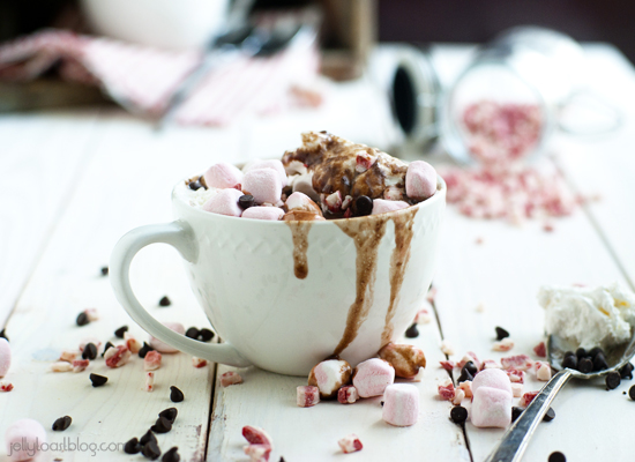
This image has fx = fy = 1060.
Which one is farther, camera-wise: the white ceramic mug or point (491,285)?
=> Point (491,285).
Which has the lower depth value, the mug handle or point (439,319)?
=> The mug handle.
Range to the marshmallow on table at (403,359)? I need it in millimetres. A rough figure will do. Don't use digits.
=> Four hundred nine millimetres.
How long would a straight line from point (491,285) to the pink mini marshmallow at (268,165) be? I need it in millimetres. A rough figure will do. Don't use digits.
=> One hundred forty-six millimetres.
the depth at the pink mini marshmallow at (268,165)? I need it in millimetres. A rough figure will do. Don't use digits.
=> Four hundred twenty millimetres.
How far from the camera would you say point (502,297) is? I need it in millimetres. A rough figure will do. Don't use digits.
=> Four hundred ninety-five millimetres.
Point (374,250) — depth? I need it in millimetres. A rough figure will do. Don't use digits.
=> Three hundred eighty-two millimetres.
